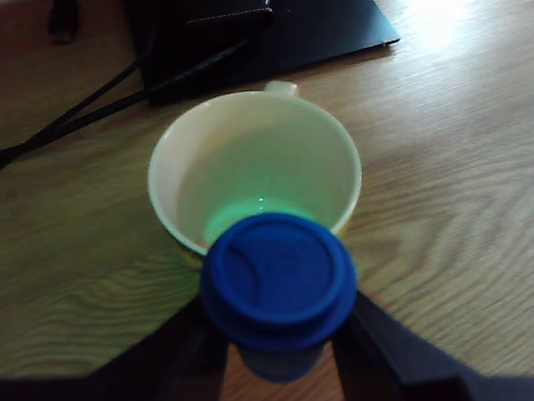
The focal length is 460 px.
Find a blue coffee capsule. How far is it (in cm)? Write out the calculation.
Location: (276, 285)
Edge pixels: (200, 283), (354, 283)
Span in pixels = 354 − 200 = 154 px
Actual span ≈ 3.2 cm
Distance = focal length × actual span ÷ span in pixels = 460 × 3.2 ÷ 154 = 9.6 cm
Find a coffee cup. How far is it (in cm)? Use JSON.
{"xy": [253, 169], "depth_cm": 22.4}
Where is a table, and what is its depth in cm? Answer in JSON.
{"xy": [459, 194], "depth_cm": 25.4}
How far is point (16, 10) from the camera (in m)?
0.374
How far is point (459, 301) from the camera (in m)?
0.222
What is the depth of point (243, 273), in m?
0.093
